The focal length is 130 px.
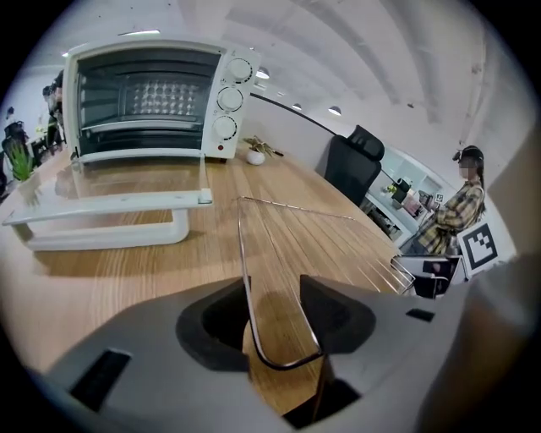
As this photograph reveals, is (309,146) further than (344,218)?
Yes

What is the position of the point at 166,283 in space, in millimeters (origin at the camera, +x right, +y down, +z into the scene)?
(-95, 62, 85)

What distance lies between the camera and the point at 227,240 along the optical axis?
0.482 feet

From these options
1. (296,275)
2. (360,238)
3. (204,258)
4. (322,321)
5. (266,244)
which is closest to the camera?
(322,321)

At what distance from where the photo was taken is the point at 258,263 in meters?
0.14

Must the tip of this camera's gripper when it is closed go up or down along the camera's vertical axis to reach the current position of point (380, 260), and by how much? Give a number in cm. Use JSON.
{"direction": "down", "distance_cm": 4.7}

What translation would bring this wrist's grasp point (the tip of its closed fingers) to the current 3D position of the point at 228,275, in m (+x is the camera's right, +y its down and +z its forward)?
(-0.052, 0.007, 0.006)

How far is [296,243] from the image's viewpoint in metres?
0.18

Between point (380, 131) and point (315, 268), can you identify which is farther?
point (380, 131)

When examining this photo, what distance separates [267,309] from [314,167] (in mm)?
967

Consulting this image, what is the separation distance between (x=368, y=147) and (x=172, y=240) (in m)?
1.20

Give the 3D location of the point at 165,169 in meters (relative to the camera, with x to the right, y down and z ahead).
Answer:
(-0.221, -0.093, 0.206)

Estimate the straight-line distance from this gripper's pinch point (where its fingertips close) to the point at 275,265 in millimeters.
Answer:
34

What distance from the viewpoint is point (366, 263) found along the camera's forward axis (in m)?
0.20

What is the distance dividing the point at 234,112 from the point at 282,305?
1.106 ft

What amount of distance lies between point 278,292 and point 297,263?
48 mm

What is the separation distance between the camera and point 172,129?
0.683ft

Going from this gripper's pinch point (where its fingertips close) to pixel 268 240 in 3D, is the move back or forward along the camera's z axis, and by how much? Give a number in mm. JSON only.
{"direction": "forward", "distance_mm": 59}

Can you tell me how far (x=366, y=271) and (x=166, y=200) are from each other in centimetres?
29.2

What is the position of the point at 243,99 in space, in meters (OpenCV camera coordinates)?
(-0.063, -0.240, 0.207)

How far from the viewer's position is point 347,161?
33.07 inches

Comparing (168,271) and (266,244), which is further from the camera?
(266,244)

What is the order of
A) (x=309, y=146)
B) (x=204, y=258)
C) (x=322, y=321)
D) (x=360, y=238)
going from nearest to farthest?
(x=322, y=321), (x=204, y=258), (x=360, y=238), (x=309, y=146)

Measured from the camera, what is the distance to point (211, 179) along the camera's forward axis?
23.6 centimetres

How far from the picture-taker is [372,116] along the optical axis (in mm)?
3221

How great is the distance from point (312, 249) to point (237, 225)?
11.5cm

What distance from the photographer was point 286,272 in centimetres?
14.0
